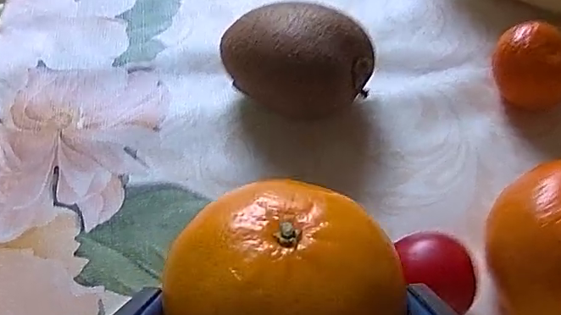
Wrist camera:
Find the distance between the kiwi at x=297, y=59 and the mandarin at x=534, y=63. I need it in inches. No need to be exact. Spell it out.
four inches

